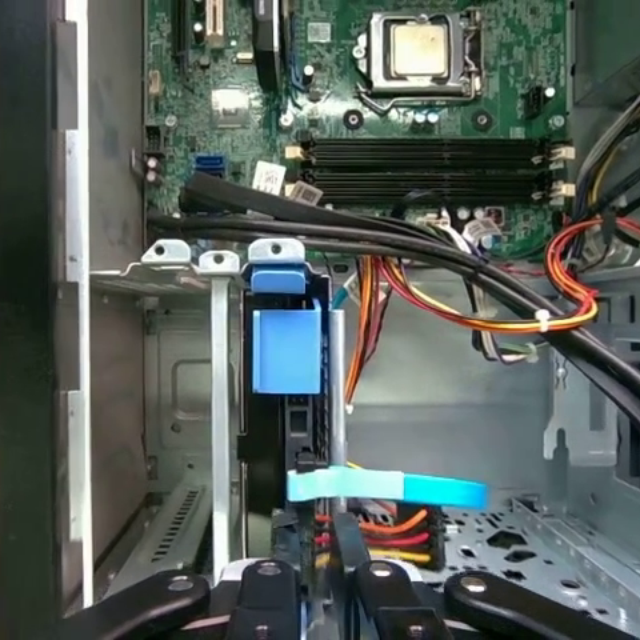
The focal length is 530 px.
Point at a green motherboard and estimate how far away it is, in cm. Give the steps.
Pixel: (208, 106)
Endpoints: (146, 106), (567, 97)
Span in pixels = √((567 - 146)² + (106 - 97)²) = 421 px
Real span ≈ 24.6 cm
Depth = focal length × real span / span in pixels = 530 × 24.6 / 421 = 31.0 cm
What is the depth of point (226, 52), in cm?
30.4
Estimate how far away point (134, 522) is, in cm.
27.2
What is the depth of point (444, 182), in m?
0.299
